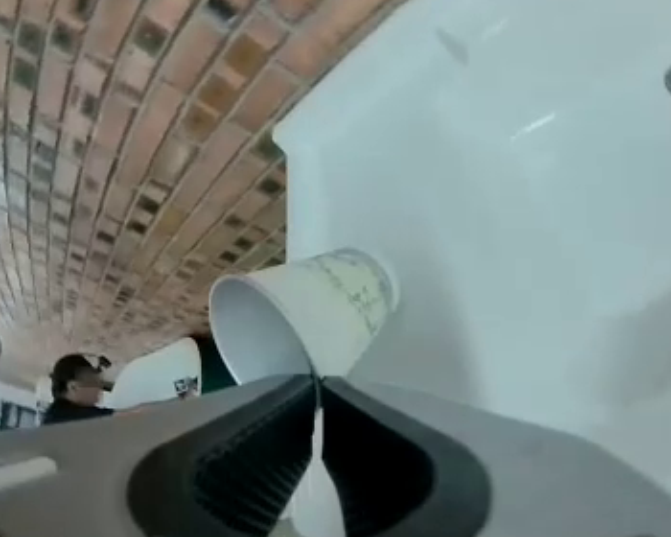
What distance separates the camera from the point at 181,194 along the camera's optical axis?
0.53m

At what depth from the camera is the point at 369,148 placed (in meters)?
0.33

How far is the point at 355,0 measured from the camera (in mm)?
275

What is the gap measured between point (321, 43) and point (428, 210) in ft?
0.90

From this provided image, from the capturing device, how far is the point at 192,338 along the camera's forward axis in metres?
1.23

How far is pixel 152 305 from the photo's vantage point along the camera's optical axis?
97.0 centimetres

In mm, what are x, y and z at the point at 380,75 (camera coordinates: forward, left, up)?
(320, -61, 245)

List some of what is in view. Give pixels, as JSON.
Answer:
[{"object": "white sink counter", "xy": [470, 217]}, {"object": "white paper cup", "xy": [300, 303]}]

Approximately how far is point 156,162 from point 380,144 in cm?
41.2

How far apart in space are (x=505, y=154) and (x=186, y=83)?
0.43m

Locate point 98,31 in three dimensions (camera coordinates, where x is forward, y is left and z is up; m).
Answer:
(0.240, 0.322, 0.312)

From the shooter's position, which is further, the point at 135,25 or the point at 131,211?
the point at 131,211

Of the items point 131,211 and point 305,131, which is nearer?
point 305,131

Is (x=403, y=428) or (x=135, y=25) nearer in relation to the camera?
(x=403, y=428)

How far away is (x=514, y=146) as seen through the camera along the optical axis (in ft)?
0.76

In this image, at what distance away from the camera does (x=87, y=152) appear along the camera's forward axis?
1.314 ft

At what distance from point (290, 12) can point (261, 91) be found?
0.12m

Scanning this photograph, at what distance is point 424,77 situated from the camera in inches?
11.21
